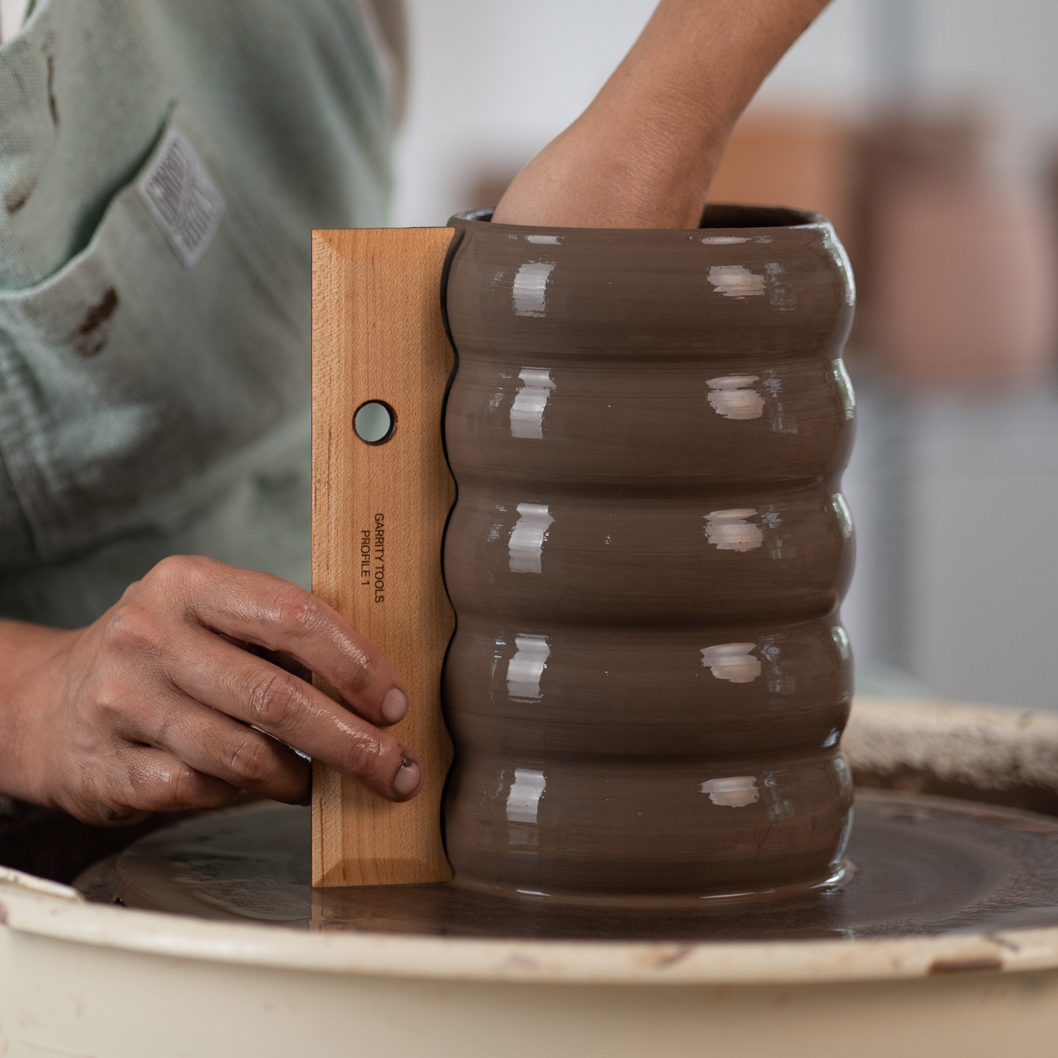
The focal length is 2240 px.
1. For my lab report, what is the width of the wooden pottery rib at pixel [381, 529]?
0.043 m.
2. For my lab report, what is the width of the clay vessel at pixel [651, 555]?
0.127 m.
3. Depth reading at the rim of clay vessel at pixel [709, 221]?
0.794 m.
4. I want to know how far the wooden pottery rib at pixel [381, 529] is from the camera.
0.727 m.
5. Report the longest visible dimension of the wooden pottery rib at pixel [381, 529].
0.211 m.
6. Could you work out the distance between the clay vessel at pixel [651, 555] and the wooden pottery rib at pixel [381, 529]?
0.095 m.
